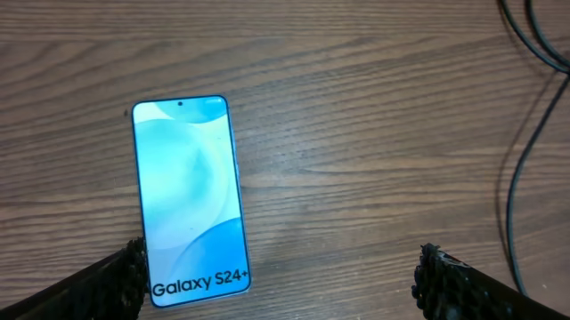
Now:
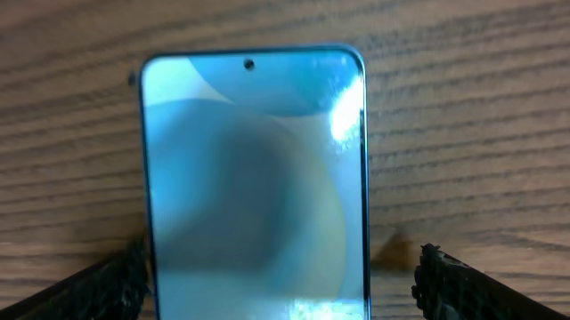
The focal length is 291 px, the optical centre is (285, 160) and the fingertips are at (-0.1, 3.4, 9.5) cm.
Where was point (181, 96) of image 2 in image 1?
[151, 118]
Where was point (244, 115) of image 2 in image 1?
[179, 124]
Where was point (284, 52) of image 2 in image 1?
[195, 98]
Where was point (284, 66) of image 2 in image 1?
[195, 103]
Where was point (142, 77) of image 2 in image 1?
[133, 111]
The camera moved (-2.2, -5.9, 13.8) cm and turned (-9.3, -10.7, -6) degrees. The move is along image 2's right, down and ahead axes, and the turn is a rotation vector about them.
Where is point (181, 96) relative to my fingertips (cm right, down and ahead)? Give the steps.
In image 1: (151, 118)
Lens distortion: small, but the point shifts too little to triangulate reliably
Depth ≈ 9.7 cm
Right of the camera = (x - centre x) * depth / focal length = (181 - 285) * 9.7 / 291 = -3.5 cm
Down from the camera = (y - centre y) * depth / focal length = (96 - 160) * 9.7 / 291 = -2.1 cm
Offset = (right, down, depth) - fingertips = (-3.5, -2.1, 9.7) - (-0.1, 3.4, 9.5) = (-3.4, -5.5, 0.2) cm
If I closed now, would that point be between the fingertips? no
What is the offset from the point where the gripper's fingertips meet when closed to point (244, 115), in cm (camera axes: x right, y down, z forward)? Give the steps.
In image 1: (179, 124)
Lens distortion: small
Corrected for the turn = (179, 124) rotated by (9.3, 10.7, 6) degrees = (241, 69)
Parallax in y = 69 - 115 = -46 px
Pixels from centre = 69 - 160 = -91 px
Depth = (focal length * move down - pixels from centre * move ahead) / parallax = (291 * (-5.9) - (-91) * 13.8) / (-46) = (-1716.9 - (-1255.8)) / (-46) = -461.1 / (-46) = 10.0 cm
Right of the camera = (x - centre x) * depth / focal length = (244 - 285) * 10.0 / 291 = -1.4 cm
Down from the camera = (y - centre y) * depth / focal length = (115 - 160) * 10.0 / 291 = -1.5 cm
Offset = (right, down, depth) - fingertips = (-1.4, -1.5, 10.0) - (-0.1, 3.4, 9.5) = (-1.3, -4.9, 0.5) cm
If I closed now, would that point be between the fingertips? no
